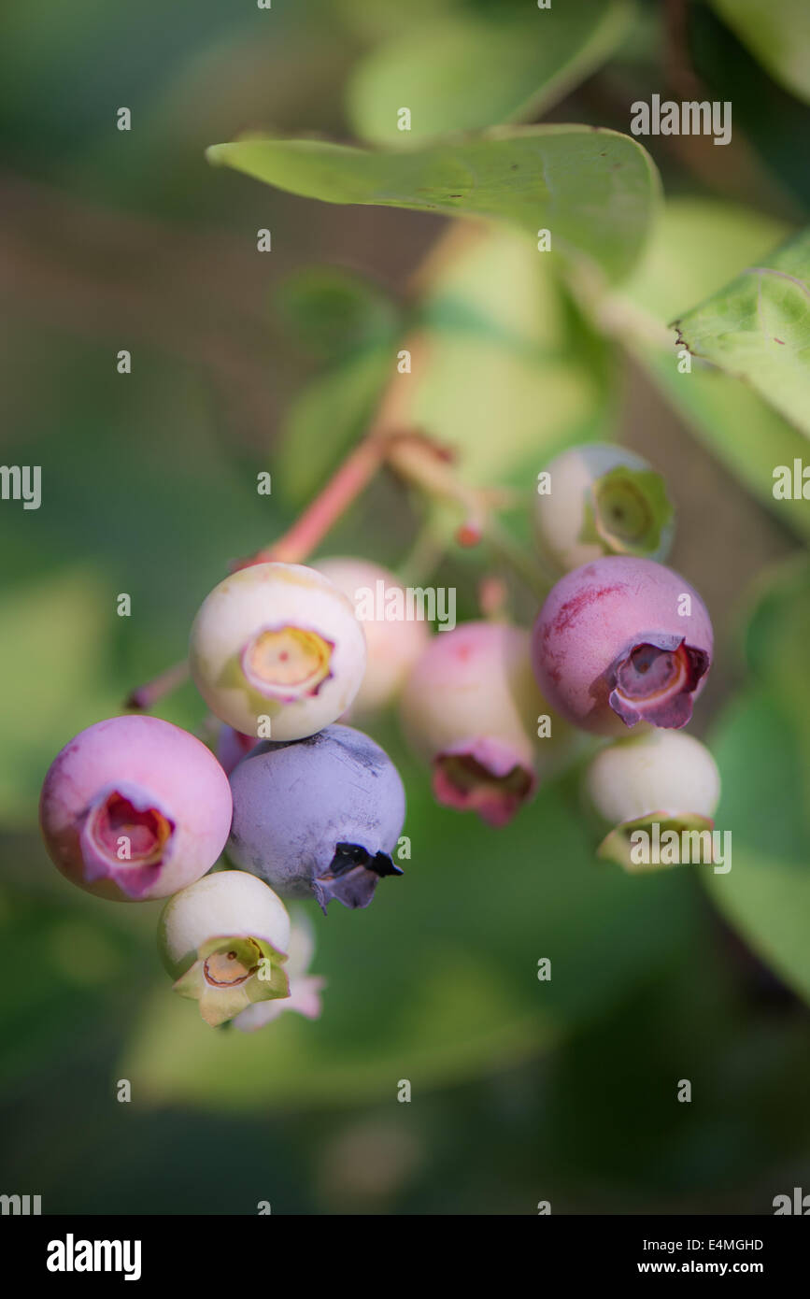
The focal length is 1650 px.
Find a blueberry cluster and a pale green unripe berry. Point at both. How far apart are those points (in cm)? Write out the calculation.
Blueberry cluster: at (343, 777), depth ≈ 10.9 cm
Pale green unripe berry: at (277, 651), depth ≈ 10.9 cm
Offset in the image plane ≈ 0.9 cm
Depth offset = 10.9 - 10.9 = 0.0 cm
Distance = √(offset in the image plane² + depth offset²) = √(0.9² + 0.0²) = 0.9 cm
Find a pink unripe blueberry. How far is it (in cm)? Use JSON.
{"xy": [476, 719], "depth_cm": 12.1}
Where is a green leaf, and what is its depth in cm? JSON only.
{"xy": [487, 180], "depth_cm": 11.5}
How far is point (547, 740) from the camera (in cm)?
12.3
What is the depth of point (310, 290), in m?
0.175
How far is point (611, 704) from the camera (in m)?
0.110
